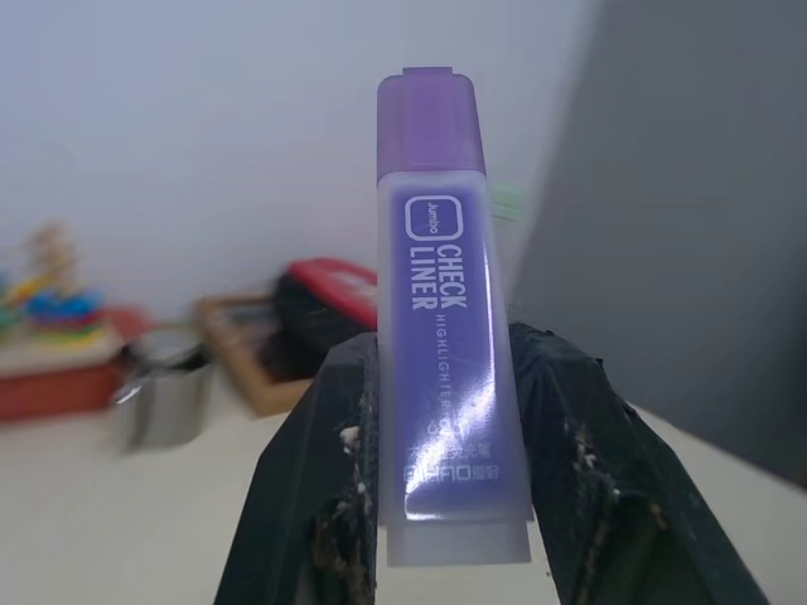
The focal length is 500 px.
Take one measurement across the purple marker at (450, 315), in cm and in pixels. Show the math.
Actual size ≈ 2.4 cm
Edges: (378, 317), (504, 315)
Size in the image = √((504 - 378)² + (317 - 315)²) = 126 px
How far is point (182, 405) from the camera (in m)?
0.449
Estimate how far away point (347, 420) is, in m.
0.068
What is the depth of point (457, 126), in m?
0.117
